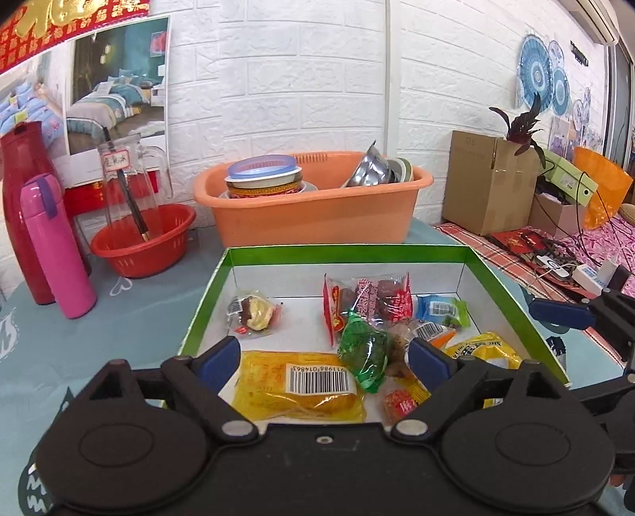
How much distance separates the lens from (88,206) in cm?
39.2

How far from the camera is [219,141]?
466 millimetres

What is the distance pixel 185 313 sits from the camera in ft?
1.039

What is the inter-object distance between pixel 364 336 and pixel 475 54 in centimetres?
80.2

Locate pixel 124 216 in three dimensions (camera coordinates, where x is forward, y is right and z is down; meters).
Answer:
(0.391, -0.325, -0.089)

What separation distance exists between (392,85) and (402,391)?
1.920 feet

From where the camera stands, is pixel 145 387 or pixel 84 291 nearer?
pixel 145 387

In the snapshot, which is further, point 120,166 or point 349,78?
point 349,78

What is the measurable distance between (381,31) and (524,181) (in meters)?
0.515

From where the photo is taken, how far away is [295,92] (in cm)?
47.4

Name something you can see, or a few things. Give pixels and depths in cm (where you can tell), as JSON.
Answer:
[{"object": "green-rimmed white box", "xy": [345, 251], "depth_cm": 31.1}, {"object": "orange tub", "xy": [317, 210], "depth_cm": 32.4}, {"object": "cardboard box", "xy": [483, 186], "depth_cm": 61.1}, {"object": "pink bottle", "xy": [55, 246]}, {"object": "green packet", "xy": [363, 349], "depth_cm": 20.1}, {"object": "red basket", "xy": [143, 242]}]

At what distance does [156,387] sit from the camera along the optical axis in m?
0.075

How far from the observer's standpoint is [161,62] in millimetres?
329

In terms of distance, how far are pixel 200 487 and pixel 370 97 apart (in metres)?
0.643

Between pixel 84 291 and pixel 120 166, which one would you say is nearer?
pixel 84 291

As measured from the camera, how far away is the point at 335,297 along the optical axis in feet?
0.924

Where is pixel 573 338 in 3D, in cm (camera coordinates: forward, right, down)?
(26.1, 30.5, 8.2)

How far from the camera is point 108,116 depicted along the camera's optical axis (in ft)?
1.099
